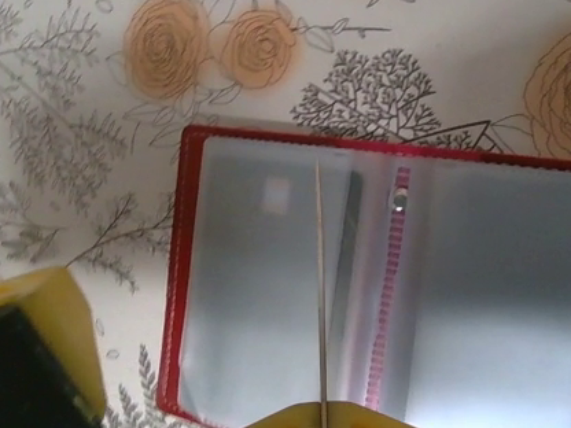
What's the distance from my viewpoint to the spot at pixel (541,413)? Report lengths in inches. The spot at pixel (541,413) sits about 5.4 inches away.
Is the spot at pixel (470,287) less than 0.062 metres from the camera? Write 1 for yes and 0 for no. 0
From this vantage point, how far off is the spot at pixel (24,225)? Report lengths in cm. I'd estimate 24.2 centimetres.
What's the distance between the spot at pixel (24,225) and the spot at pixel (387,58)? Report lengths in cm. It's about 17.5 centimetres.
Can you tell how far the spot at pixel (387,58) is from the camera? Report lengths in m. 0.158 metres.
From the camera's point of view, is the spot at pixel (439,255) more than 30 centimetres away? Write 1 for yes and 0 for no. 0
